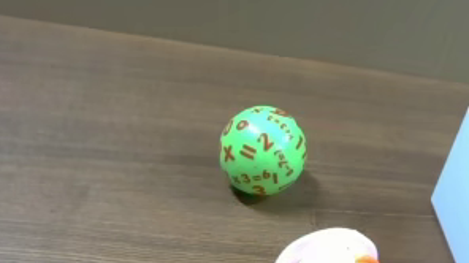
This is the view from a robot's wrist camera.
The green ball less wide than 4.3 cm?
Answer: No
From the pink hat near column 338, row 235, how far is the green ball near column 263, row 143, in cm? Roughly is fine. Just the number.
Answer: 9
